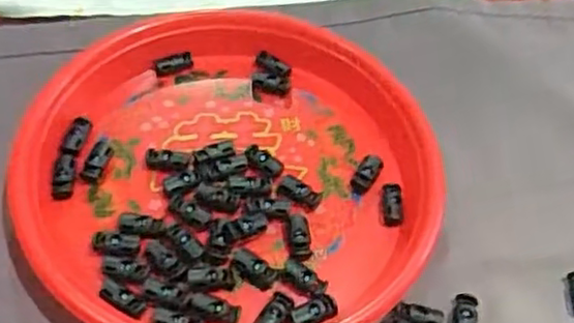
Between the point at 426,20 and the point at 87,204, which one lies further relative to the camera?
the point at 426,20

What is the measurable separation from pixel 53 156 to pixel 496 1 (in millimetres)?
369

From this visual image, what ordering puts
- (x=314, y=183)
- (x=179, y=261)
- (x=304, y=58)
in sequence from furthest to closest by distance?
(x=304, y=58)
(x=314, y=183)
(x=179, y=261)

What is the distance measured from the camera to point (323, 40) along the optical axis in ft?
1.62

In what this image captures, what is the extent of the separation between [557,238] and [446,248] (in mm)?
79

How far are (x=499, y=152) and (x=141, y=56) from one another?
26.3 cm

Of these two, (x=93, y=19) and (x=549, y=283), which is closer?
(x=549, y=283)

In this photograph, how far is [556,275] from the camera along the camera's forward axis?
0.43m

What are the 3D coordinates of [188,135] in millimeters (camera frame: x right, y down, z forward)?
(-66, -18, 466)

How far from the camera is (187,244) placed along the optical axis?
408 millimetres

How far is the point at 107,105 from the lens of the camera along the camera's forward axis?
18.45 inches

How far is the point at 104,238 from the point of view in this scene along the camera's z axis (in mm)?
406

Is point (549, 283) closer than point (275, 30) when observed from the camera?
Yes

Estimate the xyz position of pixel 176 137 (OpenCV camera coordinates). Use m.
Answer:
(-0.074, -0.016, 0.464)

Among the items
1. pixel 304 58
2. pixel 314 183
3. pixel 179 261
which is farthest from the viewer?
pixel 304 58

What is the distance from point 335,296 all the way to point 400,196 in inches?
3.30

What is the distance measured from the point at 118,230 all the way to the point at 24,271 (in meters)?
0.06

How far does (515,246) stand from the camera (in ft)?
1.44

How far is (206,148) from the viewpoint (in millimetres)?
453

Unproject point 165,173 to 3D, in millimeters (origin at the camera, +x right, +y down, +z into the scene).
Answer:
(-77, 8, 442)

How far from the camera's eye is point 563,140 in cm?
50.1

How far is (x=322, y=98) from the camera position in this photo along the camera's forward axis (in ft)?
1.62

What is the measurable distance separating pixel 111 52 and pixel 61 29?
0.06m
